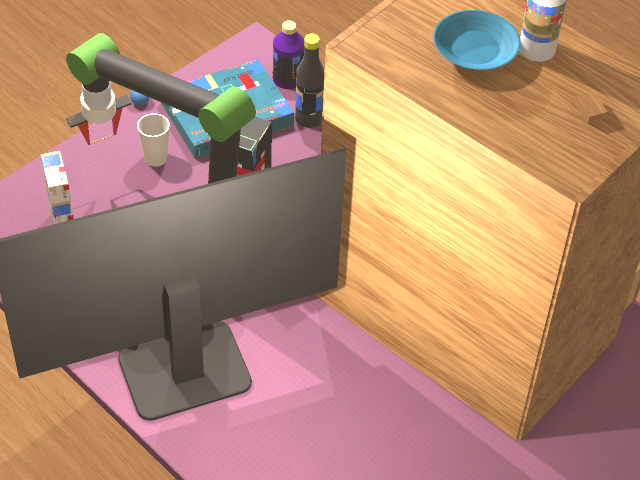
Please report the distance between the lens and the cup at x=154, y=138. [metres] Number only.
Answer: 3.03
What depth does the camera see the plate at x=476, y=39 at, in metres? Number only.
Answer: 2.41
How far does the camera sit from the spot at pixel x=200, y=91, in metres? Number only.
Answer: 2.61
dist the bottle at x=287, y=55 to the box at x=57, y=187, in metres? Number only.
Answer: 0.63
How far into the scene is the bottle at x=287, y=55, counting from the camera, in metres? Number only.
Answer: 3.18
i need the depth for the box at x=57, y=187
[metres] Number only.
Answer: 2.82
